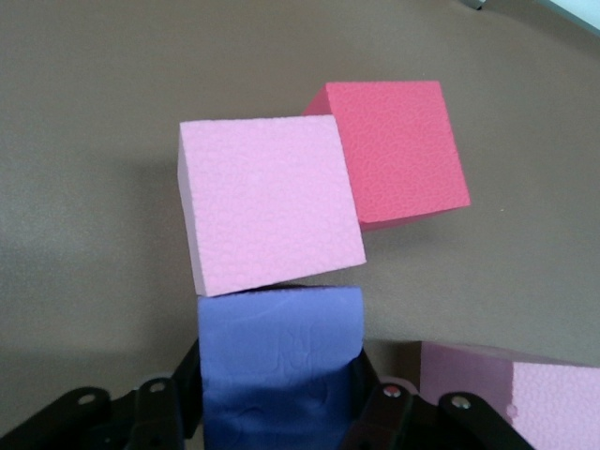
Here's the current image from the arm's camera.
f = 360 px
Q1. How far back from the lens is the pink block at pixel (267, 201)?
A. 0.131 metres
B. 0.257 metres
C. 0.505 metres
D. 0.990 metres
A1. A.

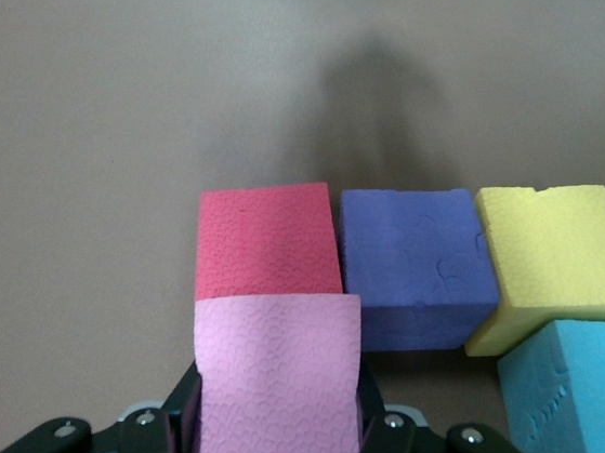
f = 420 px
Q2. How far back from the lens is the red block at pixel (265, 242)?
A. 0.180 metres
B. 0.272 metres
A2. A.

